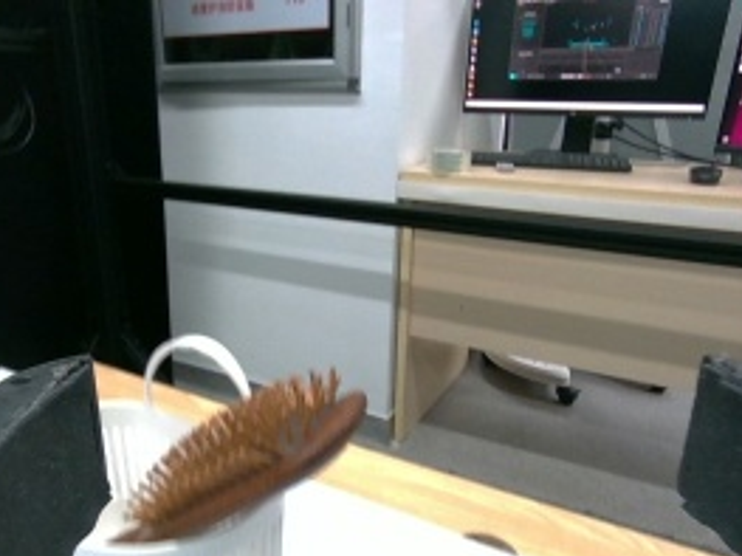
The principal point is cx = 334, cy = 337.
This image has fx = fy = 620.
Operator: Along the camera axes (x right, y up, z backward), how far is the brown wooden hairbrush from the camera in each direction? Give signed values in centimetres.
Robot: (-2.2, -3.9, -26.2)
